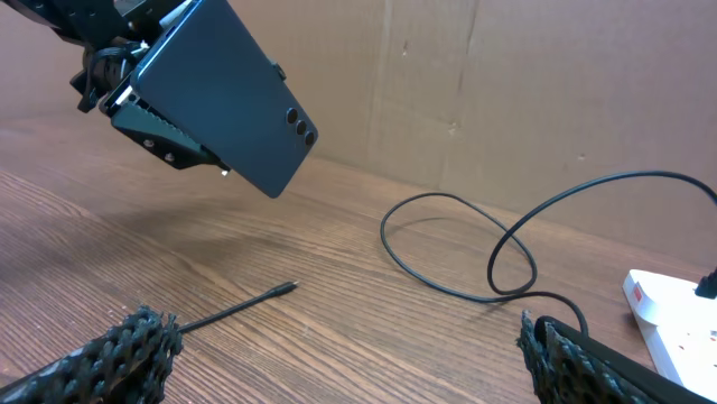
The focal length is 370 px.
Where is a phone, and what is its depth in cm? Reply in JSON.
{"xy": [207, 80], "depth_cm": 22.6}
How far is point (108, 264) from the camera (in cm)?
38.4
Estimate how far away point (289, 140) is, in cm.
30.4
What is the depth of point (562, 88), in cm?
49.7
